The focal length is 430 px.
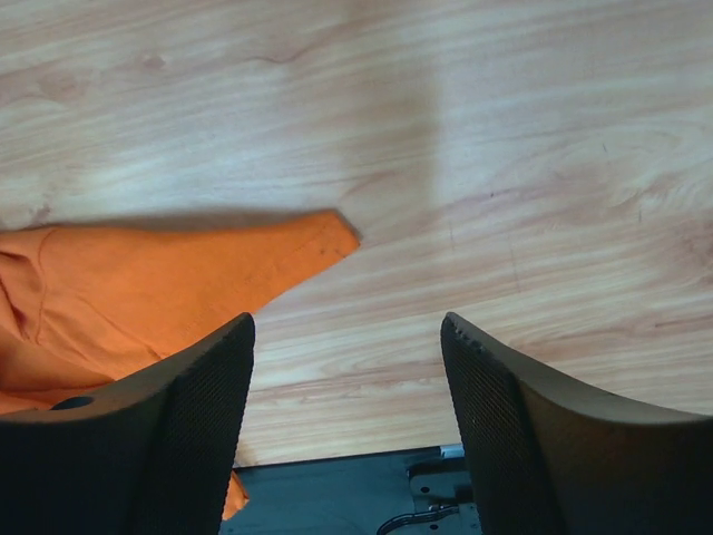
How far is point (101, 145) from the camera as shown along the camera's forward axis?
0.213 metres

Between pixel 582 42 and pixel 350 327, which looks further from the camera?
pixel 350 327

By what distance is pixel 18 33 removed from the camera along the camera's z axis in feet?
0.633

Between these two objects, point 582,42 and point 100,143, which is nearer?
point 582,42

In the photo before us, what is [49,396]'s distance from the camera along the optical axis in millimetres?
259

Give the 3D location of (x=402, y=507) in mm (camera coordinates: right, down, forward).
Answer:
(38, 179, 316)

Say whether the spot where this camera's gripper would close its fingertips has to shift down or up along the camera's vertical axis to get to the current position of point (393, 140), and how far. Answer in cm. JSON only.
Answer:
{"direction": "up", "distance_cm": 7.9}

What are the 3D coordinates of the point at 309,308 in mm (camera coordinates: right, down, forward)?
(-24, 24, 247)

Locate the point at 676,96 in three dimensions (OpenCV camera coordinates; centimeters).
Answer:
(14.3, -7.5, 18.8)

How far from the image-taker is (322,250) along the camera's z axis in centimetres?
22.3

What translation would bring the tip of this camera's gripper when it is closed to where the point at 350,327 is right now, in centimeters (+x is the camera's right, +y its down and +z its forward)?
(0.0, 1.5, 10.2)

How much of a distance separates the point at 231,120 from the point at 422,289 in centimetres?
13.0

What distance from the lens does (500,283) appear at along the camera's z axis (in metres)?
0.233

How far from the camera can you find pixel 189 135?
20.8cm

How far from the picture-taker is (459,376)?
127 millimetres

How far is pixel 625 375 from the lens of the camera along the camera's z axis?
0.255 m

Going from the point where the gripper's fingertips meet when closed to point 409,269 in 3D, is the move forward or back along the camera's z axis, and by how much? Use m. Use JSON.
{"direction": "forward", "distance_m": 0.083}

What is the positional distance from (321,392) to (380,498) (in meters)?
0.105

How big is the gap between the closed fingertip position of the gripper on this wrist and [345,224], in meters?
0.085

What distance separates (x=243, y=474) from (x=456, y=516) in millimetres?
158

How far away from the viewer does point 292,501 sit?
319 mm

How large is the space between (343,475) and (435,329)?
0.137 metres

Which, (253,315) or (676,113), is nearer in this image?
(676,113)

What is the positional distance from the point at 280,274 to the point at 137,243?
7.4cm

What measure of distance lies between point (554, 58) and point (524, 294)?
11.7cm

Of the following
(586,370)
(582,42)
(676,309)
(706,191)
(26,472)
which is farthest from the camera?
(586,370)

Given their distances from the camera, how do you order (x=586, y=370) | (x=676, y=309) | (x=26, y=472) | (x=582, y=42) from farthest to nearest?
(x=586, y=370) > (x=676, y=309) > (x=582, y=42) > (x=26, y=472)
